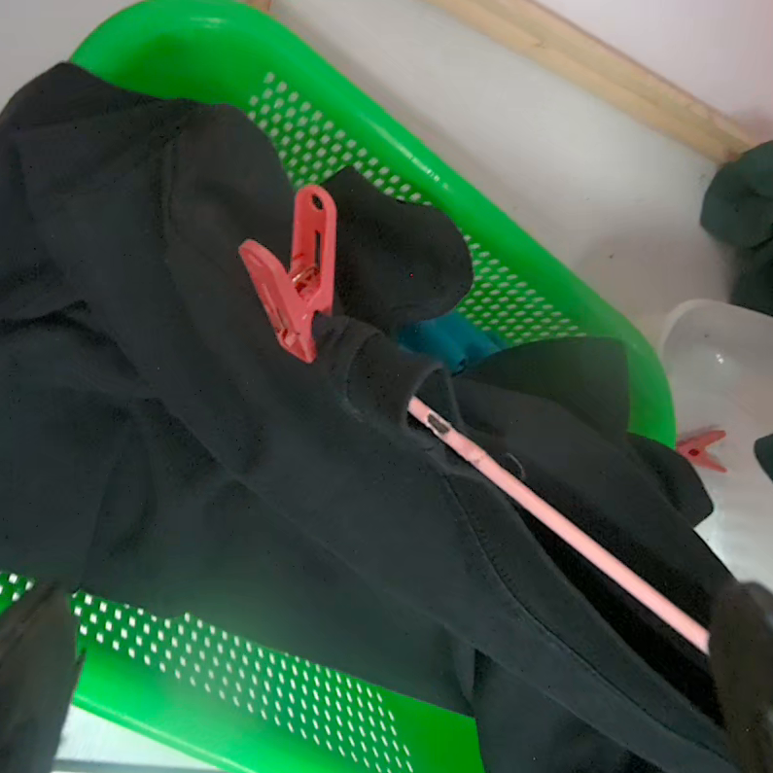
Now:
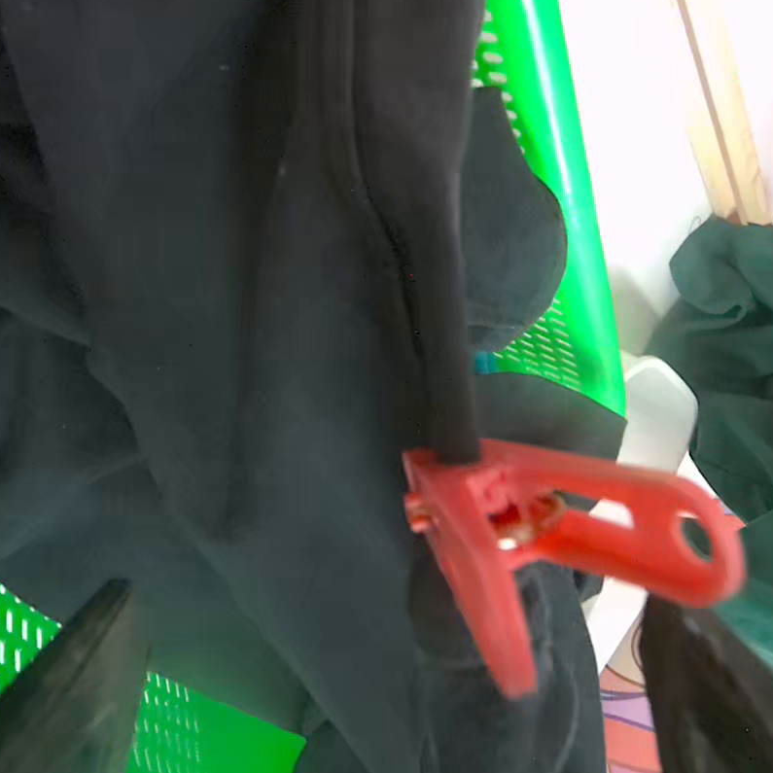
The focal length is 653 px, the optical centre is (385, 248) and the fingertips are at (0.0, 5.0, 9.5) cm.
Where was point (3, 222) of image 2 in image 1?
[89, 345]
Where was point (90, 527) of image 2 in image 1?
[222, 540]
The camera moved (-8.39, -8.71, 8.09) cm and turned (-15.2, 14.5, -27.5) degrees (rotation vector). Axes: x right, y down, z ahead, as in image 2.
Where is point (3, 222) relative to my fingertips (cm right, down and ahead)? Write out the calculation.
Match in image 1: (89, 345)
Lens distortion: small
With the camera's turn undone = (89, 345) rotated by (15.2, -14.5, 27.5) degrees = (-118, -45)
Parallax in y = -45 - 222 = -267 px
Pixels from centre = -45 - 248 = -293 px
Depth = (focal length * move down - pixels from centre * move ahead) / parallax = (653 * (-8.71) - (-293) * 8.09) / (-267) = (-5687.63 - (-2370.37)) / (-267) = -3317.26 / (-267) = 12.4 cm
Right of the camera = (x - centre x) * depth / focal length = (3 - 385) * 12.4 / 653 = -7.3 cm
Down from the camera = (y - centre y) * depth / focal length = (222 - 248) * 12.4 / 653 = -0.5 cm
From the fingertips = (right, down, depth) - fingertips = (-7.3, -0.5, 12.4) - (0.0, 5.0, 9.5) = (-7.3, -5.5, 2.9) cm
Is that point where the fingertips would close? no
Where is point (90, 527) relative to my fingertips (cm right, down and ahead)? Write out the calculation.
Match in image 1: (222, 540)
Lens distortion: small
With the camera's turn undone = (222, 540) rotated by (15.2, -14.5, 27.5) degrees = (-34, 227)
Parallax in y = 227 - 527 = -300 px
Pixels from centre = 227 - 248 = -21 px
Depth = (focal length * move down - pixels from centre * move ahead) / parallax = (653 * (-8.71) - (-21) * 8.09) / (-300) = (-5687.63 - (-169.89)) / (-300) = -5517.74 / (-300) = 18.4 cm
Right of the camera: about -8.3 cm
Down from the camera: about 7.4 cm
From the fingertips = (right, down, depth) - fingertips = (-8.3, 7.4, 18.4) - (0.0, 5.0, 9.5) = (-8.3, 2.4, 8.9) cm
Is that point where the fingertips would close? no
